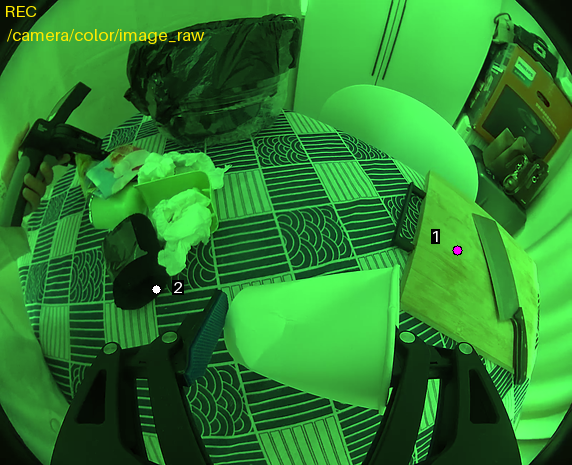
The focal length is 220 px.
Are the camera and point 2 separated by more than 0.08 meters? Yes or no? Yes.
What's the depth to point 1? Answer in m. From the lens, point 1 is about 0.226 meters away.
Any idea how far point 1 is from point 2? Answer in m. The actual distance between point 1 and point 2 is close to 0.358 meters.
